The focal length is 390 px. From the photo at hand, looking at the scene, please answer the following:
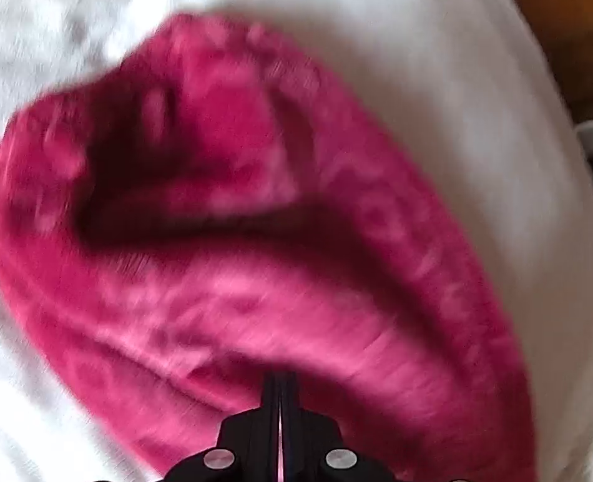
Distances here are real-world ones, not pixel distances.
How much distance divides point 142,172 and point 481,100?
1.129 feet

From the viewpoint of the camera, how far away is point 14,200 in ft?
0.430

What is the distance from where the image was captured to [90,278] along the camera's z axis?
0.140 m

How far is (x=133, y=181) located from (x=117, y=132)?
0.088 feet

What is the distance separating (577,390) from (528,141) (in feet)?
1.305

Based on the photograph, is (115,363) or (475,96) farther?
(475,96)

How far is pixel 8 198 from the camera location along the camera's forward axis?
13.0cm

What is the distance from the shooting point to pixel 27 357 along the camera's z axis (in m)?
0.160

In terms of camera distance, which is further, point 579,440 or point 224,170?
point 579,440

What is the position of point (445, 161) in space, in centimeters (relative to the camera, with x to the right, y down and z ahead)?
(13.2, -7.3, 31.8)

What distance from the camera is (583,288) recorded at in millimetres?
483

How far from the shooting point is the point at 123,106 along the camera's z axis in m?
0.172

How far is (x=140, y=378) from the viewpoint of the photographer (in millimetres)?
154

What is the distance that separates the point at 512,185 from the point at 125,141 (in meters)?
0.373

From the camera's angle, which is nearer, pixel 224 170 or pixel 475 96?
pixel 224 170

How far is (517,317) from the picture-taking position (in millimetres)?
355

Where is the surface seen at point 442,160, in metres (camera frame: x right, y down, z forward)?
(0.129, -0.073, 0.316)
